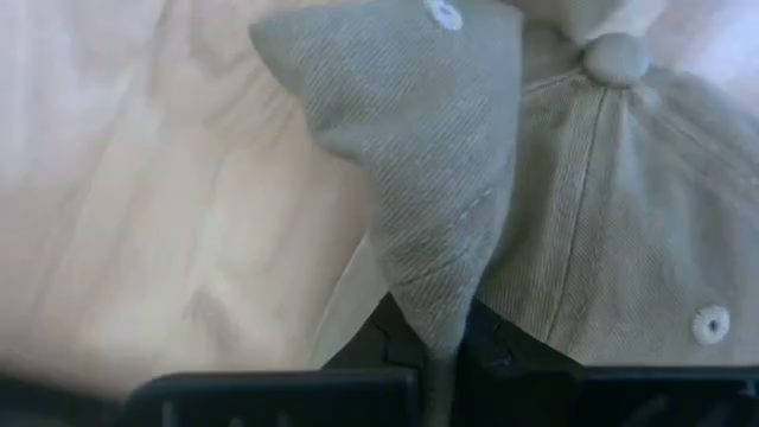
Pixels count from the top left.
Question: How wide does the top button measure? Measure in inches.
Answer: 1.0 inches.

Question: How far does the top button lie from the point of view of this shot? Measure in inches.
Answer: 5.4 inches.

